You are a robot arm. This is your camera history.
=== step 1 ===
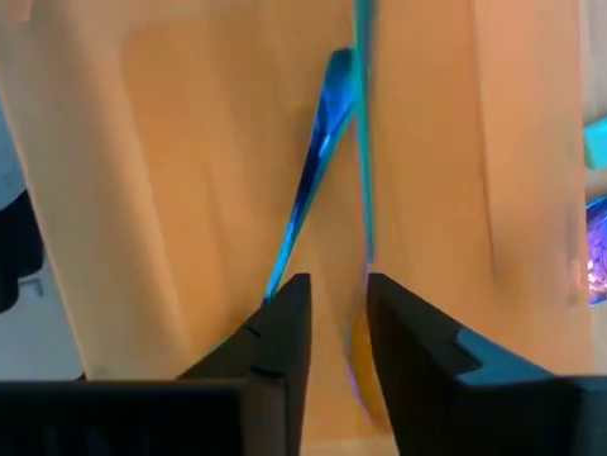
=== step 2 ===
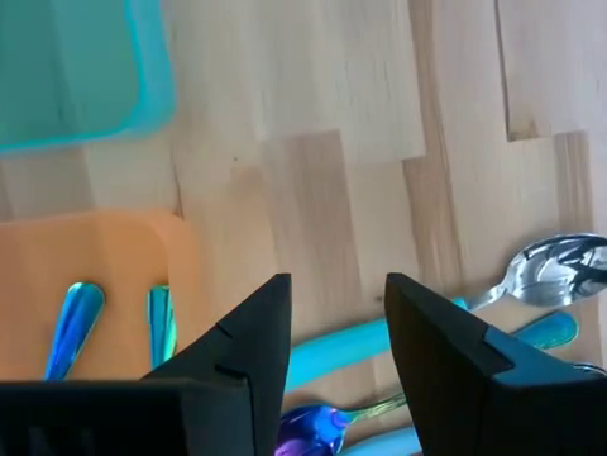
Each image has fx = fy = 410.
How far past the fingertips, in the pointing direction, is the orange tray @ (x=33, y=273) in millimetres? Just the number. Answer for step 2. 101
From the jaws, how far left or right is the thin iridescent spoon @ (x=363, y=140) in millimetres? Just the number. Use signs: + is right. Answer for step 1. 14
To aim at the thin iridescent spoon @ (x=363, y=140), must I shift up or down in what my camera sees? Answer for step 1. up
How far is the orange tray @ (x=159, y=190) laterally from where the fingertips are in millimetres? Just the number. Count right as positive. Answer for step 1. -88
